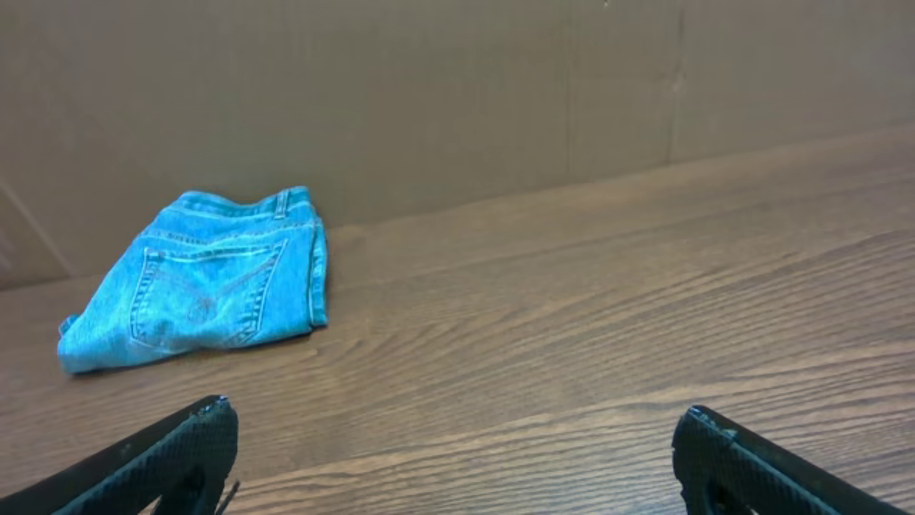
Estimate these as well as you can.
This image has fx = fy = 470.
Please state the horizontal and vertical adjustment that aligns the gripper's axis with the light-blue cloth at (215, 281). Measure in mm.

left: 239, then down: 145

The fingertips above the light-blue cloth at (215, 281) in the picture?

no

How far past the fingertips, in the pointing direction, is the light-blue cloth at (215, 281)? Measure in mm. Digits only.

323

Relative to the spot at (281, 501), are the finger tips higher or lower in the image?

higher

